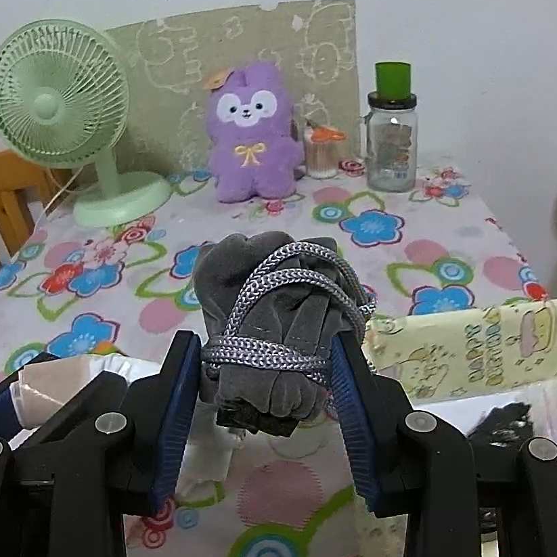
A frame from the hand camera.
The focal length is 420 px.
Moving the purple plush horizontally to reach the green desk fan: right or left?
Left.
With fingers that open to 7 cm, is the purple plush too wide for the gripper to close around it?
Yes.
